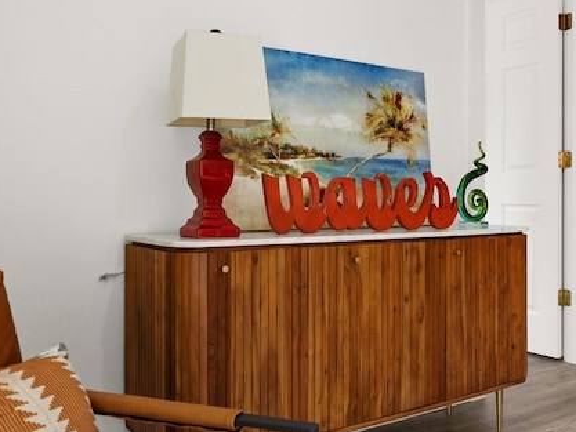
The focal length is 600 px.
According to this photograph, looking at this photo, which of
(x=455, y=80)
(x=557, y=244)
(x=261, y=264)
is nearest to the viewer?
(x=261, y=264)

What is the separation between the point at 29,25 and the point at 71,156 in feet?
1.33

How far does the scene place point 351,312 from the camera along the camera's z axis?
1.92 m

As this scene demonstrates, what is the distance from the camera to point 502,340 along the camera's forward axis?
92.0 inches

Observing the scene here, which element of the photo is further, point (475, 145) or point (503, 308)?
point (475, 145)

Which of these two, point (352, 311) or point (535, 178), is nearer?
point (352, 311)

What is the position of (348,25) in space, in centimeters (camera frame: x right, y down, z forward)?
(25, -80, 249)

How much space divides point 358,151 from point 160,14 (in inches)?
36.9

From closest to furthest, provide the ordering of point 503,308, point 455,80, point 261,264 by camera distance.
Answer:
point 261,264, point 503,308, point 455,80

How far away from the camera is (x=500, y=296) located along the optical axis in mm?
2326

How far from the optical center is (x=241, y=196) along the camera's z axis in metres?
2.17

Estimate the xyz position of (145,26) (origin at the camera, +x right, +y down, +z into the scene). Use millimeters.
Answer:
(-473, -631, 2017)

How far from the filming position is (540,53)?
3.54 metres

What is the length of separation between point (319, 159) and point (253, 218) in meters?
0.38

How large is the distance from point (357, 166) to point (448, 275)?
1.97 ft

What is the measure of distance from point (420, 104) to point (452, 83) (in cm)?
26

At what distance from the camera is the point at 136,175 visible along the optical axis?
2023mm

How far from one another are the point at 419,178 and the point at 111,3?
144 cm

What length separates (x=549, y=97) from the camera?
3.49m

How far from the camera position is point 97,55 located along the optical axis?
76.3 inches

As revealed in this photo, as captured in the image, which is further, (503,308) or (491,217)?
(491,217)

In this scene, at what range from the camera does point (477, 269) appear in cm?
224

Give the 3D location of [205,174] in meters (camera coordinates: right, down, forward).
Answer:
(-0.24, -0.12, 1.78)
